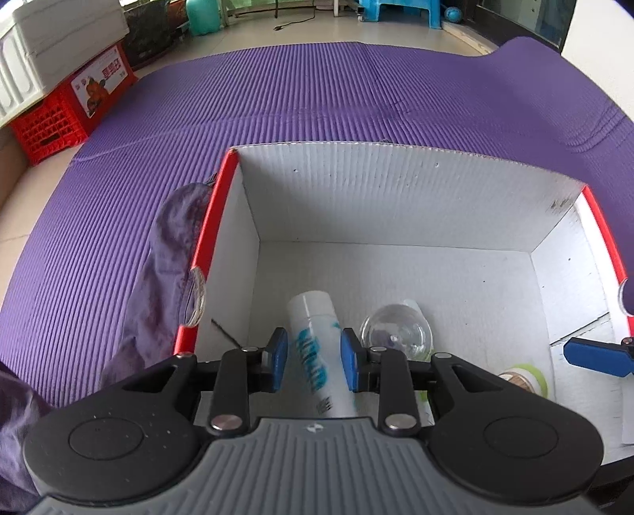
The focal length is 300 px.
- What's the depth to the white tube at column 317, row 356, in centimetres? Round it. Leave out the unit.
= 17
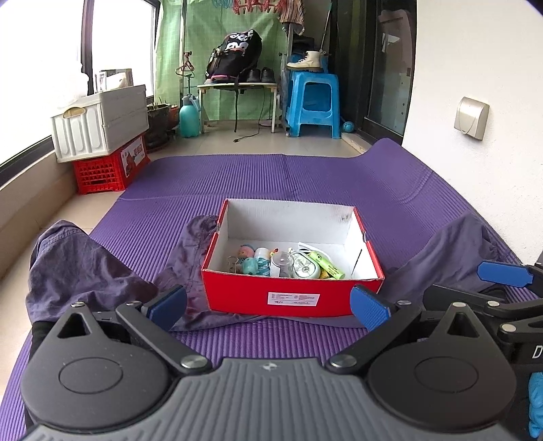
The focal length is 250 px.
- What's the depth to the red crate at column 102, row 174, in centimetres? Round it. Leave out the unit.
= 81
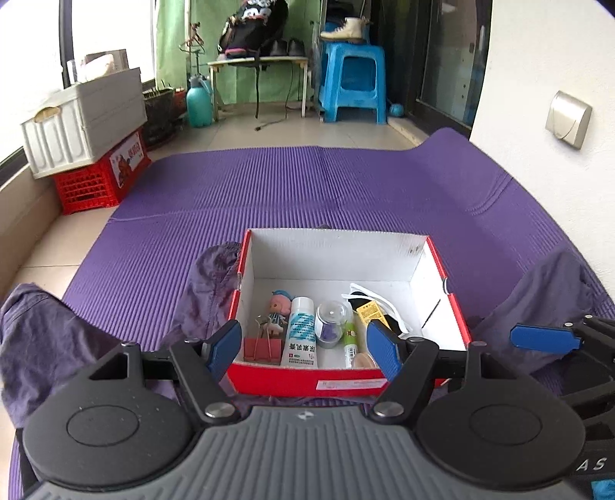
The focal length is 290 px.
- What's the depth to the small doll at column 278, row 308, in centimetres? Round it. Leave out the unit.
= 40
